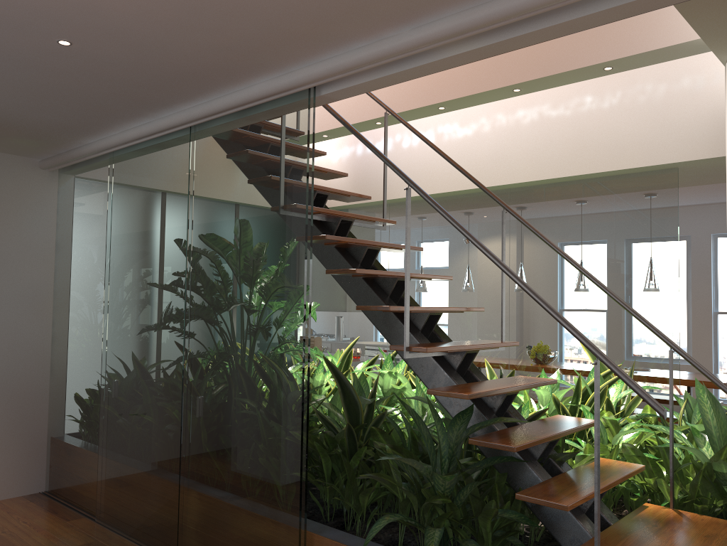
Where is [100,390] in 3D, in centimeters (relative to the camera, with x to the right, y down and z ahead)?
(-162, 73, 389)

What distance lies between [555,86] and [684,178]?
1.28 metres

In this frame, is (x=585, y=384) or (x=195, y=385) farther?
(x=585, y=384)

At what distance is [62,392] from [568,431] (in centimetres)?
341

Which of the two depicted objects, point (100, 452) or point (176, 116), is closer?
point (176, 116)

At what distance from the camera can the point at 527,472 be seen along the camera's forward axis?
2501 mm

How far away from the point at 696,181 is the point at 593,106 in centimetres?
96

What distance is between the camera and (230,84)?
287cm

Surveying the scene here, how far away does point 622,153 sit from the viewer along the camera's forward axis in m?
4.12

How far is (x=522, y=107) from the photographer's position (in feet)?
15.2

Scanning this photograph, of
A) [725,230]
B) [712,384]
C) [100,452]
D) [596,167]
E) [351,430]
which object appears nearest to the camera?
[351,430]

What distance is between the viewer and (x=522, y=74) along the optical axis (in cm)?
379

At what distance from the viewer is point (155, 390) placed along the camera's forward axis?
11.3 ft

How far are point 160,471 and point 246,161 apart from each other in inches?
68.1

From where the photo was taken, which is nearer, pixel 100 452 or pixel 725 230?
pixel 100 452

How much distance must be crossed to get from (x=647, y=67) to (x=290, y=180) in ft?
8.70

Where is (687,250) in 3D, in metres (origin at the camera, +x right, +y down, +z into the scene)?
(4.26, -0.29, 8.27)

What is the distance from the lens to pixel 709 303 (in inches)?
315

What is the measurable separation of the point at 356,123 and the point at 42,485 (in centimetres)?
343

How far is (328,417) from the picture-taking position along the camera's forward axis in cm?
348

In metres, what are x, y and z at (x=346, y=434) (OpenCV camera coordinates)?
(-0.08, 0.76, 2.98)

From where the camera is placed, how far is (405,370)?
4.93 m

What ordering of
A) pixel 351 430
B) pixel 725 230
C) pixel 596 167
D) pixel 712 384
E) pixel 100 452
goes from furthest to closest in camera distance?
pixel 725 230 > pixel 712 384 > pixel 596 167 > pixel 100 452 > pixel 351 430
